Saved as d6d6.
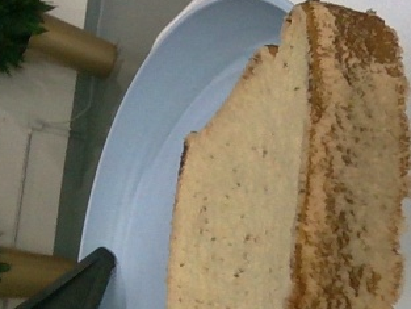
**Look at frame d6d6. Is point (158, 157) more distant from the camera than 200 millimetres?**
yes

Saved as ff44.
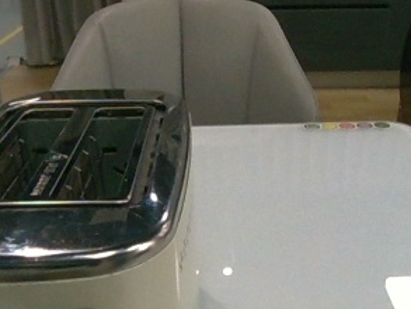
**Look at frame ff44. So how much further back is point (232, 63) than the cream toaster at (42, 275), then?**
809 millimetres

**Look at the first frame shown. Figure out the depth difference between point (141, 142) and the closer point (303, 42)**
168 millimetres

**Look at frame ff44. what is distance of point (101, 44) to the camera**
1050 millimetres

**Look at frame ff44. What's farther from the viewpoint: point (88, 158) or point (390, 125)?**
point (390, 125)

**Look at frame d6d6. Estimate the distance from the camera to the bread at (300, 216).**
75 millimetres

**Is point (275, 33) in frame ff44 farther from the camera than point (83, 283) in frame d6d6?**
yes

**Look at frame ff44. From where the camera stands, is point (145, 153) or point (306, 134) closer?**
point (145, 153)

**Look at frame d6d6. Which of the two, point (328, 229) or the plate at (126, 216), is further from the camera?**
the plate at (126, 216)

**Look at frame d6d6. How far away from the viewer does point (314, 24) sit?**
90 millimetres

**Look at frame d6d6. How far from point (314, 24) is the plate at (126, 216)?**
197 millimetres

